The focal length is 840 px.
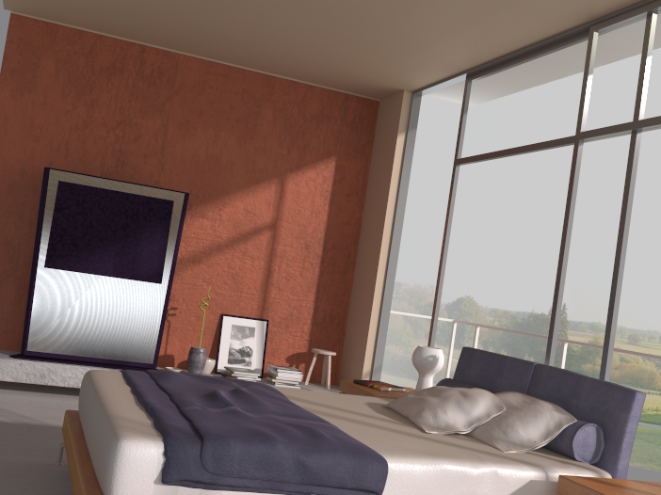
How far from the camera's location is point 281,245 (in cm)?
805

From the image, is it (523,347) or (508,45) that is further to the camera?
(523,347)

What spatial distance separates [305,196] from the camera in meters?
8.14

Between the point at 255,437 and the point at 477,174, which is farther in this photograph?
the point at 477,174

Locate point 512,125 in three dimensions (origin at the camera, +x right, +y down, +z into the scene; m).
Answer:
(5.36, -3.59, 24.46)

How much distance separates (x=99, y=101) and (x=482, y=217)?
18.2 m

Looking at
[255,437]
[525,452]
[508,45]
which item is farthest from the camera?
[508,45]

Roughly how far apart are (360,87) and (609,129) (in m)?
3.43

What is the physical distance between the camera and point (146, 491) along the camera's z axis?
3.02 metres

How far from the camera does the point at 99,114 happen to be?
24.5ft

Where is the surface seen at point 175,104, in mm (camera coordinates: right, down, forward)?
(-1423, -1311, 7706)

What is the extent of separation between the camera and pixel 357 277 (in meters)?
8.22

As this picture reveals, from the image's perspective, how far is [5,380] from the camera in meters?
6.68

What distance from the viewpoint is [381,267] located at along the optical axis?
306 inches

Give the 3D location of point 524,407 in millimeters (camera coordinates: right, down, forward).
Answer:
(970, 801, 4149)

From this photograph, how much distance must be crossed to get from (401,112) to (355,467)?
5088 millimetres

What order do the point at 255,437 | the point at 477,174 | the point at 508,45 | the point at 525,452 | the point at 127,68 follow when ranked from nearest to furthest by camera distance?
1. the point at 255,437
2. the point at 525,452
3. the point at 508,45
4. the point at 127,68
5. the point at 477,174

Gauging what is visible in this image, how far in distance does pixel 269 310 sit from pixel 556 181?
1756 centimetres

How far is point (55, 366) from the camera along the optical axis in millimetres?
6810

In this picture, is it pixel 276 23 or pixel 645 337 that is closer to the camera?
pixel 276 23

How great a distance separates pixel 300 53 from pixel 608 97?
1859 cm

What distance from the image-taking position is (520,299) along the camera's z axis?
23.9 m

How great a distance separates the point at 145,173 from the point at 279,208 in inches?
51.0
